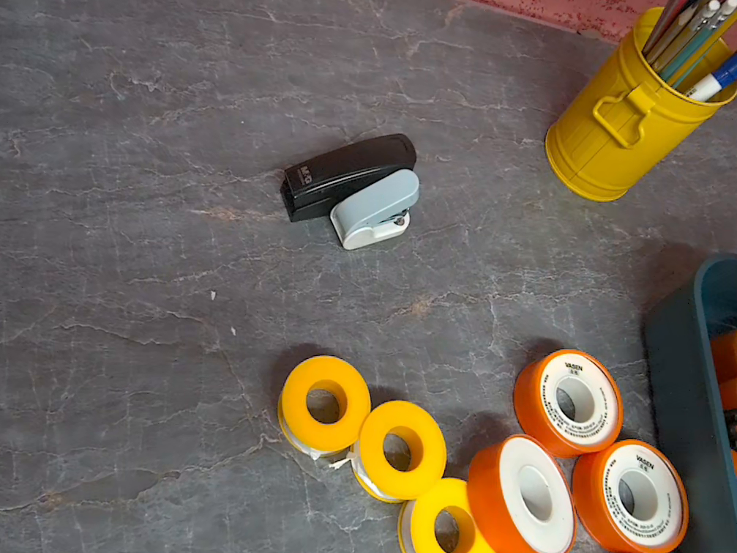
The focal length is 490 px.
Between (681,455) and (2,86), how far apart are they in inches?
22.18

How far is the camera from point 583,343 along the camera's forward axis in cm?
41.3

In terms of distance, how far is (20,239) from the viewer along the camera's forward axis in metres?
0.321

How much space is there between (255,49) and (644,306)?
403mm

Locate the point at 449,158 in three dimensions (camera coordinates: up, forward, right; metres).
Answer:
(0.096, 0.460, 0.070)

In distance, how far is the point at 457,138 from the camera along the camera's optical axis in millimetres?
474

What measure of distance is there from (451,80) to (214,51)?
0.224 metres

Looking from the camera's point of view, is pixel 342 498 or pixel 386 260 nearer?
pixel 342 498

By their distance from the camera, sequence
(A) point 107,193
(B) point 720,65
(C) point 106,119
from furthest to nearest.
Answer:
1. (B) point 720,65
2. (C) point 106,119
3. (A) point 107,193

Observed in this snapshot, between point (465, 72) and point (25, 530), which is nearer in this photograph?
point (25, 530)

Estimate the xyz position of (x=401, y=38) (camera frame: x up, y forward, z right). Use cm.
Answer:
(21.6, 51.3, 3.0)

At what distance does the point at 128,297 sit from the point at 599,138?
1.283 ft

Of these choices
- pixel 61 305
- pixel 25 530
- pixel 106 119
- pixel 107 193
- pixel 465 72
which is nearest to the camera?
pixel 25 530

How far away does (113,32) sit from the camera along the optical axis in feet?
1.374

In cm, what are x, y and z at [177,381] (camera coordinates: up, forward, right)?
(-6.4, 30.9, -12.5)

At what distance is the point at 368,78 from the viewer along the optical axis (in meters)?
0.477

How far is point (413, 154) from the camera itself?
1.273ft

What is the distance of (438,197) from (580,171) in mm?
134

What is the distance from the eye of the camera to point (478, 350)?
0.384 meters

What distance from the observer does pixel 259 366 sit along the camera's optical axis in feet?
1.077

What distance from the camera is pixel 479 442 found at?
1.152ft

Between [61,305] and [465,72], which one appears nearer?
[61,305]

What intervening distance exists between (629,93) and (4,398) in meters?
0.478
